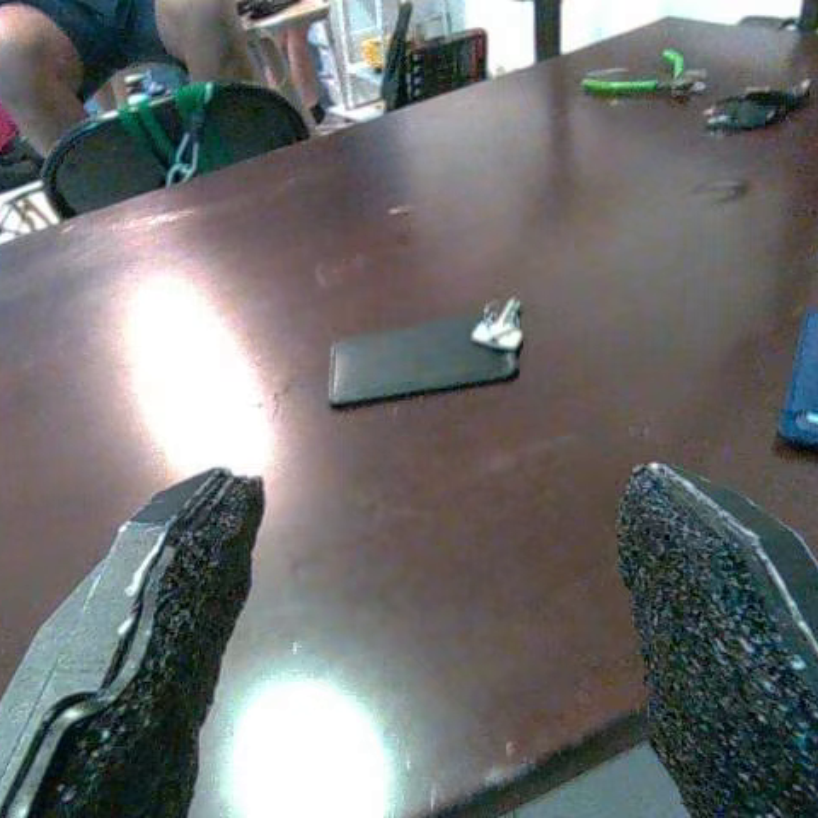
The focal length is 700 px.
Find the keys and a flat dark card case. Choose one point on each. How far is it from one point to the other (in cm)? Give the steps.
Keys: at (500, 324), depth ≈ 39.6 cm
Flat dark card case: at (420, 360), depth ≈ 38.8 cm
Gap in the image plane ≈ 5.1 cm
Depth gap = 39.6 - 38.8 = 0.8 cm
Straight-line distance = √(gap in the image plane² + depth gap²) = √(5.1² + 0.8²) = 5.2 cm
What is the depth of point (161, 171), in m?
1.044
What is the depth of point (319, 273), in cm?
51.0
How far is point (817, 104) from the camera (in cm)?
54.2
